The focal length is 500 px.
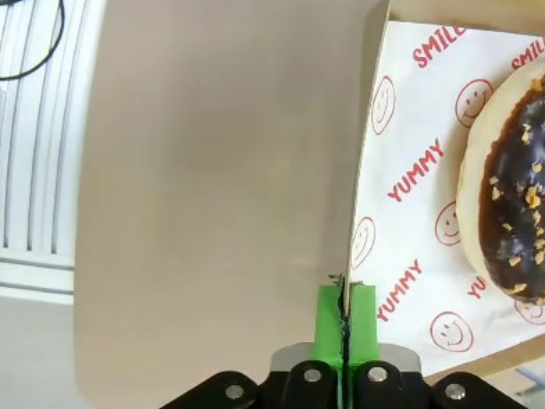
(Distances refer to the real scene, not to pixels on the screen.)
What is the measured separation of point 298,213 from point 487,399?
0.366 m

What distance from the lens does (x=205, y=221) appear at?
1.428ft

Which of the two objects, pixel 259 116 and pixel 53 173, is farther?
pixel 53 173

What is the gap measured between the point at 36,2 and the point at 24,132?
0.472 ft

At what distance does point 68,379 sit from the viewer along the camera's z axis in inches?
47.97

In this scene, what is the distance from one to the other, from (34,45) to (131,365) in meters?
0.349

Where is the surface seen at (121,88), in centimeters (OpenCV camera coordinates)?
(-12.6, -9.3, 39.6)

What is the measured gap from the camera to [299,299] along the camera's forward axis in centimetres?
47.2

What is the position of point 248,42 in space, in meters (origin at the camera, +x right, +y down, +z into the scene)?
(-0.023, -0.137, 0.414)

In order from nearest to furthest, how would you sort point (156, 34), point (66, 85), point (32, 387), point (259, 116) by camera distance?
point (156, 34) → point (259, 116) → point (66, 85) → point (32, 387)

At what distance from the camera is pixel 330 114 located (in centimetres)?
44.6

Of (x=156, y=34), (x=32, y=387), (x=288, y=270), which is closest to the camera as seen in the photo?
(x=156, y=34)

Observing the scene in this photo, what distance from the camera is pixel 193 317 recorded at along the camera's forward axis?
449mm

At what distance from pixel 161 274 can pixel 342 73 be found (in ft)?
0.791

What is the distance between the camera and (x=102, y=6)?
0.505 meters

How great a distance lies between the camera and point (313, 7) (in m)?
0.423

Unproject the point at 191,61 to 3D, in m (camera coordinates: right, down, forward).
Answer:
(-0.070, -0.117, 0.406)

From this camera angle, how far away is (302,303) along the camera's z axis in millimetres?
474

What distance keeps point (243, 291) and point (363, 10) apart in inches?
11.04

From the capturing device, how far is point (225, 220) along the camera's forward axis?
43.9cm

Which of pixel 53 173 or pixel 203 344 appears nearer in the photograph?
pixel 203 344

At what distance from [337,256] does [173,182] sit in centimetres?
16.8

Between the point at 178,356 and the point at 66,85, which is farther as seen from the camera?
the point at 66,85
